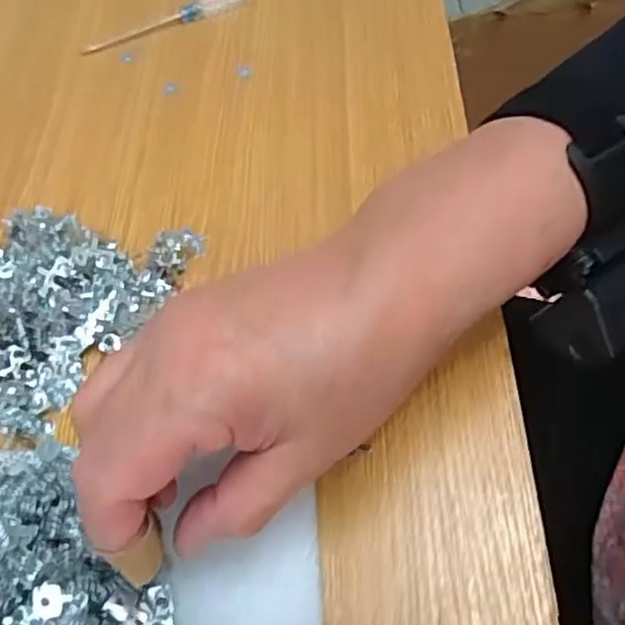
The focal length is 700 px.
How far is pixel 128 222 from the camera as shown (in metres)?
0.370

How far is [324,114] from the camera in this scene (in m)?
0.409

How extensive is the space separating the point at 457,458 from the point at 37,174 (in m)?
0.278

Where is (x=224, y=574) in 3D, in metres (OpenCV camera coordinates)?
(-0.033, 0.096, 0.257)

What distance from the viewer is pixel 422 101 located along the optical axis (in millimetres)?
411

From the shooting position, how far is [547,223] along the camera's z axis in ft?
0.803

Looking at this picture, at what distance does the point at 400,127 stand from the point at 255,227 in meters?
0.107

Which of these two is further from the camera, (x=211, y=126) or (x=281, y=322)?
(x=211, y=126)

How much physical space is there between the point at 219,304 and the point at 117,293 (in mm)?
124

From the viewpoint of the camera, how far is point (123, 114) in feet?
1.376

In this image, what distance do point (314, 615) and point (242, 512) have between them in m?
0.053

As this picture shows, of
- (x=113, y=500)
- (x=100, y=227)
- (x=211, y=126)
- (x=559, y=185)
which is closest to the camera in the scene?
(x=113, y=500)

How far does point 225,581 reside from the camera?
256mm

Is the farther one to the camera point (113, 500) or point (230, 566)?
point (230, 566)

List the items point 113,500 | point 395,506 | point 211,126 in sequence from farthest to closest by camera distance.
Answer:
point 211,126 > point 395,506 > point 113,500

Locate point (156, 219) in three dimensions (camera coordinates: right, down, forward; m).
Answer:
(-0.084, -0.050, 0.371)

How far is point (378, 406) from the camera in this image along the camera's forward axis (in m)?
0.227

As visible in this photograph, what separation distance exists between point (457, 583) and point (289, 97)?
28.3 cm

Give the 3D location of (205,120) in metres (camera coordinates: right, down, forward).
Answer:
(-0.065, -0.115, 0.415)

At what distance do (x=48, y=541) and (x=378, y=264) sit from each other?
0.493 ft

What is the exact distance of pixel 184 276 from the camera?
13.51 inches

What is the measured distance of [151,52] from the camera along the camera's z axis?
17.68 inches
